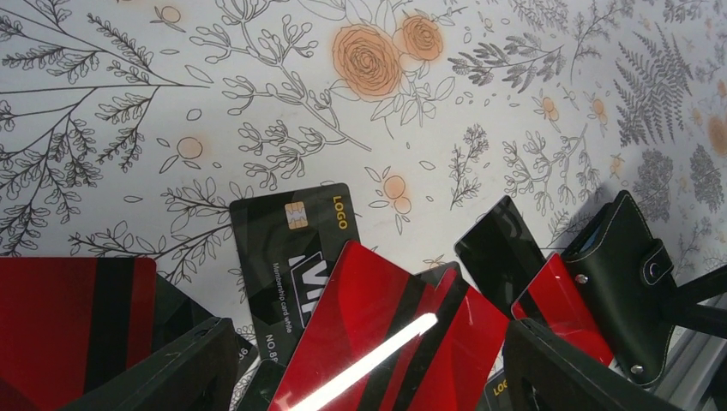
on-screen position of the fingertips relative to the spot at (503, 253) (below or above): below
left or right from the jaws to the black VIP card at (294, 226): left
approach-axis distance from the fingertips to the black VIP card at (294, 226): 0.07 meters
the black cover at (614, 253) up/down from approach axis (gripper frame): 0.06 meters down
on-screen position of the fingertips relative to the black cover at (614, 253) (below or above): below
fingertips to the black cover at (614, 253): 0.21 meters
